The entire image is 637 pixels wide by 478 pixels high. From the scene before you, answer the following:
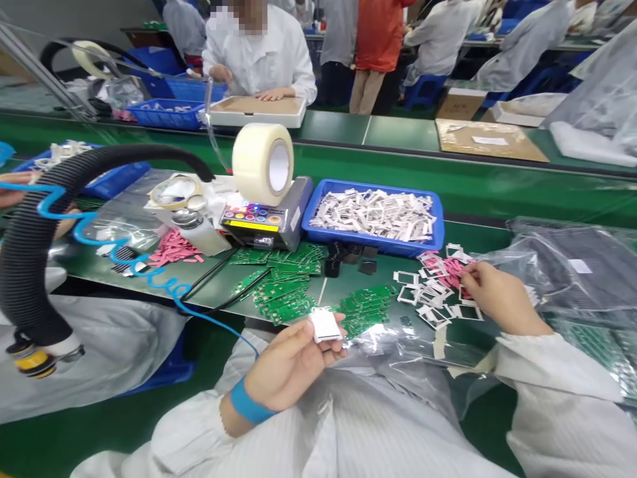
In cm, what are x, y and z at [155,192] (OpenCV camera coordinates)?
(-29.6, -11.1, 35.8)

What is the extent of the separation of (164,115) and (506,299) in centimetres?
113.9

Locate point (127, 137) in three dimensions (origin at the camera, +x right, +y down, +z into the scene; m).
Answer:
(-0.898, -0.633, 0.910)

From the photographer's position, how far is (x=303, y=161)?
33.91 inches

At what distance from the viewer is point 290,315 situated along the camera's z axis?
0.342 meters

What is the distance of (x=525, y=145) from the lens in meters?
0.725

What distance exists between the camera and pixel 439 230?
1.252 ft

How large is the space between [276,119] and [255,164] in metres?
0.584

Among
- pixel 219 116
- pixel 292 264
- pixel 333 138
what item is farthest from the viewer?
pixel 333 138

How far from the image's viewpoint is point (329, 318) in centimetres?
23.6

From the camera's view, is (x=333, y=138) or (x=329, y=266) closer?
(x=329, y=266)

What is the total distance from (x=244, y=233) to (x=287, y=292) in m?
0.153

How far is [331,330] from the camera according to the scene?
224mm

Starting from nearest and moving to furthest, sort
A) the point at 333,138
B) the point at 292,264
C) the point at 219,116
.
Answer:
the point at 292,264 < the point at 219,116 < the point at 333,138

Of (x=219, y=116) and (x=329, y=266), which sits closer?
(x=329, y=266)

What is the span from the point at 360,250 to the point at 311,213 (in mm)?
135

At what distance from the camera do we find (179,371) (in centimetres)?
84.9

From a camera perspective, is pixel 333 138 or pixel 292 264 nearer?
pixel 292 264

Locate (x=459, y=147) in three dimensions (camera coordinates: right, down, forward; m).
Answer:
(0.469, -0.409, 0.706)

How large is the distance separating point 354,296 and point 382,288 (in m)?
0.056

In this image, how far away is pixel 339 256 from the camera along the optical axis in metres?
0.386

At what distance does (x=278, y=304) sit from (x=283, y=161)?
0.300 m

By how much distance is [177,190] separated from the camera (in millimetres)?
356
